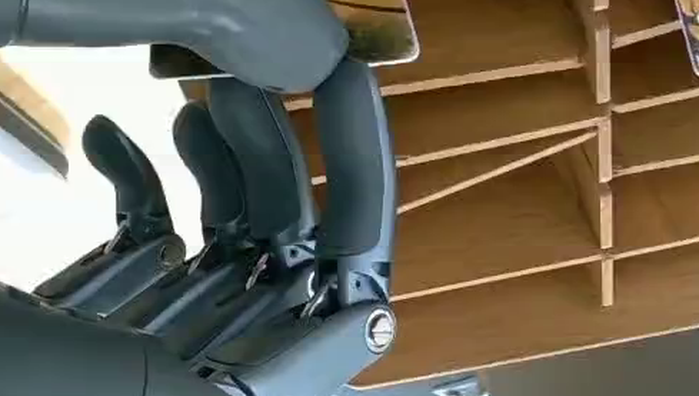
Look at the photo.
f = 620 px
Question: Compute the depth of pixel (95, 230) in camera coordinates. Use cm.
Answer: 34.3 cm.

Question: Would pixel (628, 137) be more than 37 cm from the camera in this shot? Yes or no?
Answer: No.

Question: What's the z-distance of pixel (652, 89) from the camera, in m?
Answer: 0.163 m.

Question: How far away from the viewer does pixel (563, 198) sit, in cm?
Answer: 20.1 cm.

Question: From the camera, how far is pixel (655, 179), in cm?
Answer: 20.0 cm.

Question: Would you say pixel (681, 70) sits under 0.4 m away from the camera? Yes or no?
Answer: Yes.

